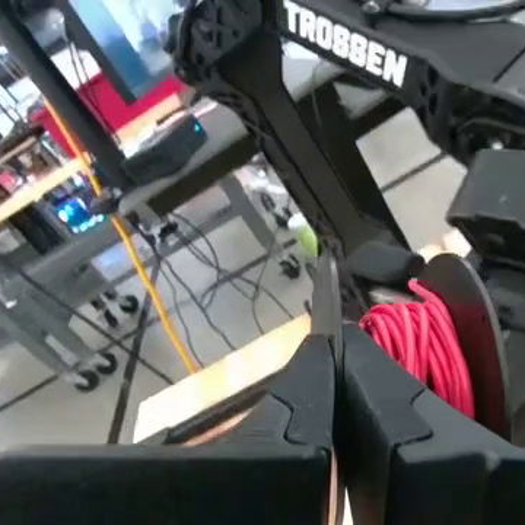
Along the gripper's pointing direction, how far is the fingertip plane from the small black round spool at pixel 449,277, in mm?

Something like 19 millimetres.

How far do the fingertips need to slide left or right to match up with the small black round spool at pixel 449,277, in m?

From here, 0.031 metres right.

